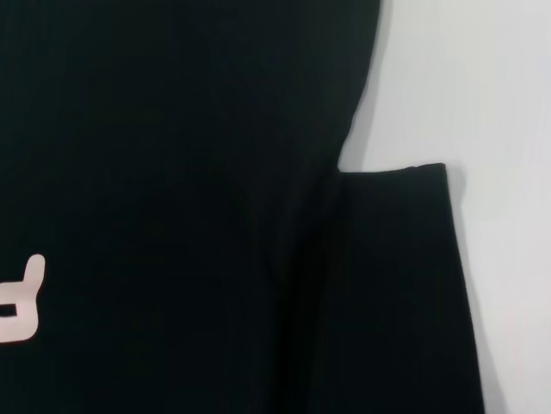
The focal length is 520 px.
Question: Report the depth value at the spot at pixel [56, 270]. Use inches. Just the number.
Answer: 11.1

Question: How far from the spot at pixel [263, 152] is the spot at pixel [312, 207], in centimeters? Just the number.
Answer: 4.3

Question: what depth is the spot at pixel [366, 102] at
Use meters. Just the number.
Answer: 0.261

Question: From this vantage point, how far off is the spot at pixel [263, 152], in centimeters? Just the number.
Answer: 26.7

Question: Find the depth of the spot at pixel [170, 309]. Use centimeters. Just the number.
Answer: 25.1

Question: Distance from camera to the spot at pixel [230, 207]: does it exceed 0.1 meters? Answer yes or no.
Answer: yes

